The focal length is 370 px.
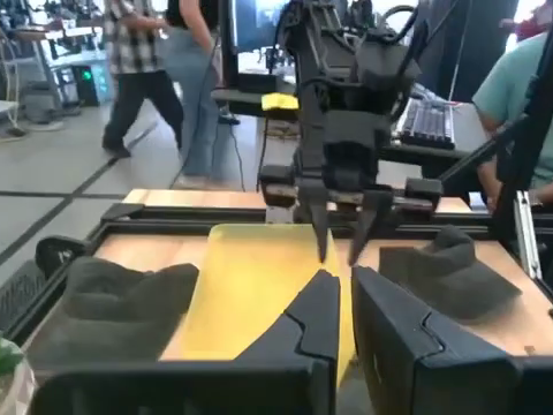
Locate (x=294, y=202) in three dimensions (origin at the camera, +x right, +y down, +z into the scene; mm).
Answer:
(21, -6, 422)

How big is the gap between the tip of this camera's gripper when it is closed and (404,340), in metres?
0.047

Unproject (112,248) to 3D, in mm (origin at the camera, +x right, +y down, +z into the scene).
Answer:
(-275, 69, 650)

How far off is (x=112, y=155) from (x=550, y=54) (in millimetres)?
3385

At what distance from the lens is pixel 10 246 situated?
2.171m

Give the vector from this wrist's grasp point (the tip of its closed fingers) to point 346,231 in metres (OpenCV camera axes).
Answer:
(0.110, 0.023, 0.570)

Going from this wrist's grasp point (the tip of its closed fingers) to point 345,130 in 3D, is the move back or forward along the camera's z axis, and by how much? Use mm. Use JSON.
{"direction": "forward", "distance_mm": 232}

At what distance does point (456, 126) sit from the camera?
1.023 m

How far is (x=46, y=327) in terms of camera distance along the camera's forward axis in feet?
1.567

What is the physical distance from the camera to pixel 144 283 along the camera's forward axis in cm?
48.6

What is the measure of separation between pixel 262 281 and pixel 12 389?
337 millimetres

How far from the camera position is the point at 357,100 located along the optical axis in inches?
14.83

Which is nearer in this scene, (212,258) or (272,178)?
(272,178)

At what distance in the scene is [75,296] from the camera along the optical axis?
18.60 inches

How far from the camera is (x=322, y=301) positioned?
3.11 inches

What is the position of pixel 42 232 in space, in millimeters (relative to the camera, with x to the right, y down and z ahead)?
(-1379, 147, 2301)

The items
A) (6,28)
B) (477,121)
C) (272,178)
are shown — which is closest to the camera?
(272,178)

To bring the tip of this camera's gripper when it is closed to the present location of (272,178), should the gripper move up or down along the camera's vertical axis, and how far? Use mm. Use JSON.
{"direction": "up", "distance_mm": 50}

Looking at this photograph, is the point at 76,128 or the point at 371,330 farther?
the point at 76,128

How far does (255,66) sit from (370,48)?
0.788 metres

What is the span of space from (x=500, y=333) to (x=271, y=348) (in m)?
0.531

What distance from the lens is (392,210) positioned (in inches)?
15.04

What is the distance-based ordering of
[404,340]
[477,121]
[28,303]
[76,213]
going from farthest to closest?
1. [76,213]
2. [477,121]
3. [28,303]
4. [404,340]

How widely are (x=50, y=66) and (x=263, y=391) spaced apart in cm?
507.6

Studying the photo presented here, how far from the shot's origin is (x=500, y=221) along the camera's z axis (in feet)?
2.147

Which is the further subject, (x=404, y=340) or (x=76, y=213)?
(x=76, y=213)

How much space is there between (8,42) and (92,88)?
89.5cm
